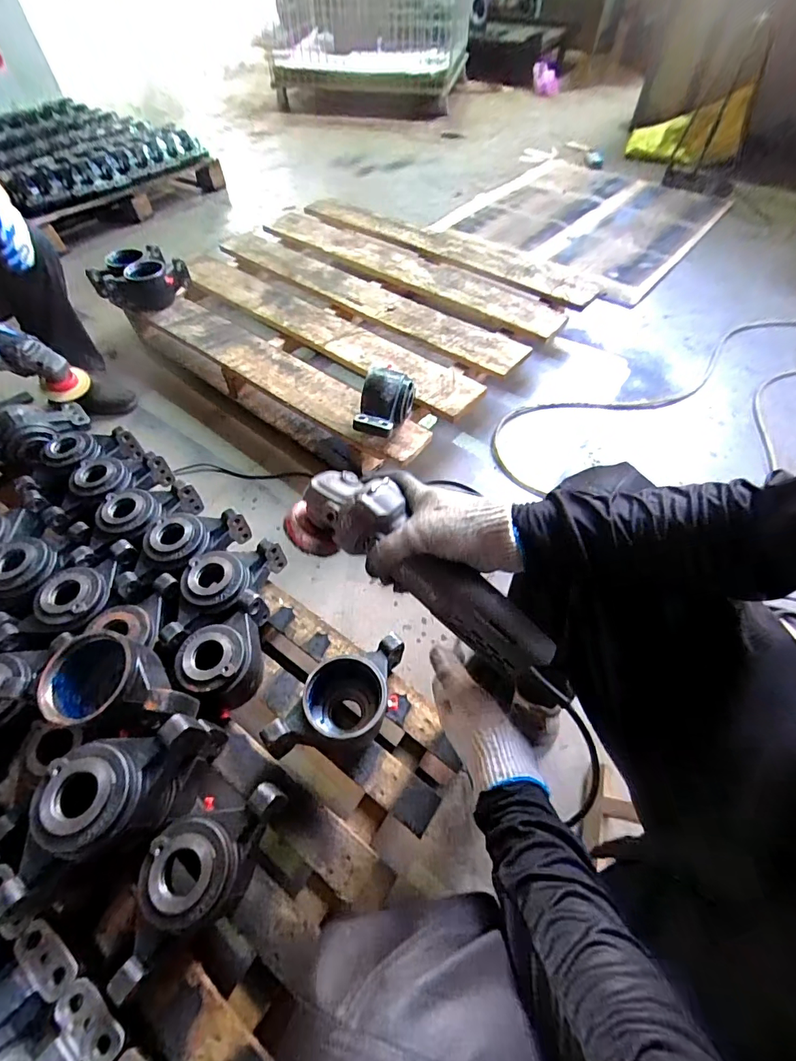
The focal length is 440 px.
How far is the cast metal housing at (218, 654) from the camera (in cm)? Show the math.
Endpoints: (237, 611), (236, 709)
Physical size ≈ 15.3 cm
Size in pixels = sqrt((237 - 236)^2 + (709 - 611)^2) = 98 px
Depth = focal length * physical size / size in pixels = 440 * 15.3 / 98 = 68.7 cm
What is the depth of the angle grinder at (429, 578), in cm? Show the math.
Endpoints: (308, 483), (569, 701)
Physical size ≈ 32.1 cm
Size in pixels = sqrt((569 - 308)^2 + (701 - 483)^2) = 340 px
Depth = focal length * physical size / size in pixels = 440 * 32.1 / 340 = 41.5 cm
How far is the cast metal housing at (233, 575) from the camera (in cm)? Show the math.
Endpoints: (179, 588), (287, 562)
Physical size ≈ 19.0 cm
Size in pixels = sqrt((287 - 179)^2 + (588 - 562)^2) = 111 px
Depth = focal length * physical size / size in pixels = 440 * 19.0 / 111 = 75.3 cm
